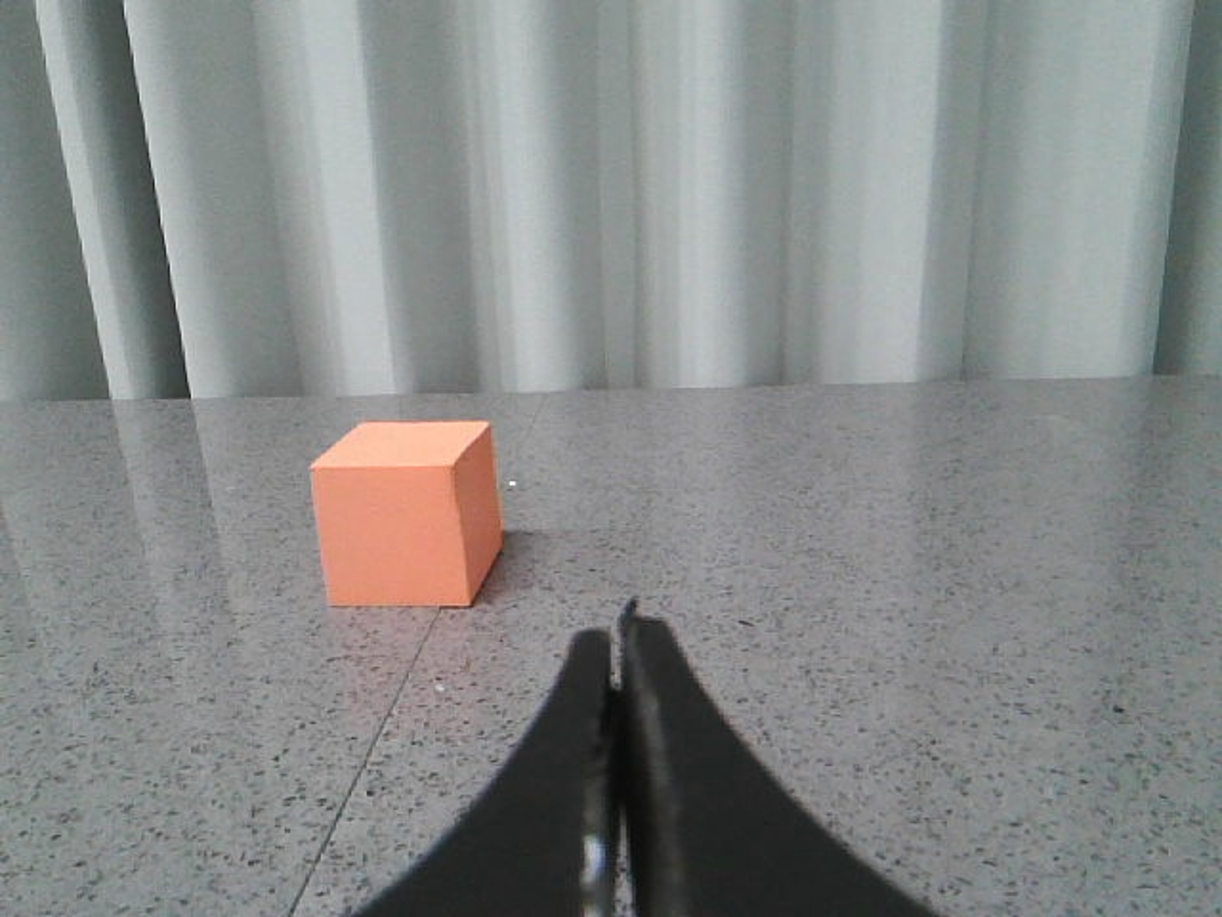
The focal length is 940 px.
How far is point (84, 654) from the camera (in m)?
0.37
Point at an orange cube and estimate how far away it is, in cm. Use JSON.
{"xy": [401, 514], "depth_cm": 38.0}
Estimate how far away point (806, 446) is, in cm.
56.6
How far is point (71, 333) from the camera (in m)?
0.76
